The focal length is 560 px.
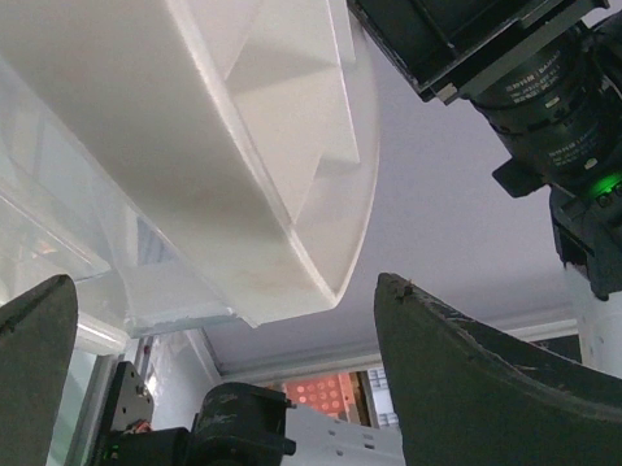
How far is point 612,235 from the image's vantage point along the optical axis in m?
0.353

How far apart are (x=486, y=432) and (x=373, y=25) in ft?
0.704

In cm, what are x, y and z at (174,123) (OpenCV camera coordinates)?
(-2.4, -1.9, 9.5)

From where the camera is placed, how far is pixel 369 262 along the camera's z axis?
29.70 inches

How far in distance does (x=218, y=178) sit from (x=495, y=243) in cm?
69.5

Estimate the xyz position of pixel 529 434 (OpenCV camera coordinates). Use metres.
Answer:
(0.028, 0.026, 0.078)

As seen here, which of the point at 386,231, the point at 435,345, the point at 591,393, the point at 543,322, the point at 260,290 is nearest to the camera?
the point at 591,393

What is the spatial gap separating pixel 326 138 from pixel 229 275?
0.224 ft

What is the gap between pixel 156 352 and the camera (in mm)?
612

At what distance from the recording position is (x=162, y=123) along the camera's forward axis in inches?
3.71

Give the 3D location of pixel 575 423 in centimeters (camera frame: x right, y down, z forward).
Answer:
(2.9, 2.1, 6.8)

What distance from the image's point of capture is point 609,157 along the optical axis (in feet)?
1.113

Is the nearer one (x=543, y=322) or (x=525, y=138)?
(x=525, y=138)

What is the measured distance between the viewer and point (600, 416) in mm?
64

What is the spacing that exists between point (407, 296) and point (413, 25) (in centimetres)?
17.7

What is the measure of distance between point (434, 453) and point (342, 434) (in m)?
0.360

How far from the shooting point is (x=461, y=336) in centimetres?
10.3

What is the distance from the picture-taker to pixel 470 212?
0.725 m

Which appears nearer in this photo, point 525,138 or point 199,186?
point 199,186

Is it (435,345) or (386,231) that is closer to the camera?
(435,345)

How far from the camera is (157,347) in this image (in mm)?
614

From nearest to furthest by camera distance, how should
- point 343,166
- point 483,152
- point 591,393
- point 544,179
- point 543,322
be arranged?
point 591,393
point 343,166
point 544,179
point 483,152
point 543,322

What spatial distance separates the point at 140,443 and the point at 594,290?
345 mm
